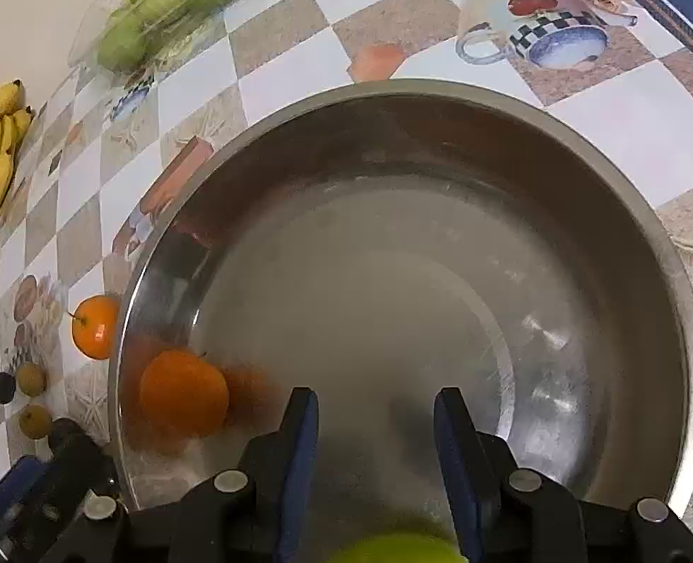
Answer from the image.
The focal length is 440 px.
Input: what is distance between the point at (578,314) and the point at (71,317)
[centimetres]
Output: 30.6
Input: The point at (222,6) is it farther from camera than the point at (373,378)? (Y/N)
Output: Y.
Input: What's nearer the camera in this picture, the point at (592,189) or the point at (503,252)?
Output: point at (592,189)
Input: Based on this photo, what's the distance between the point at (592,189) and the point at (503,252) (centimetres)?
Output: 4.3
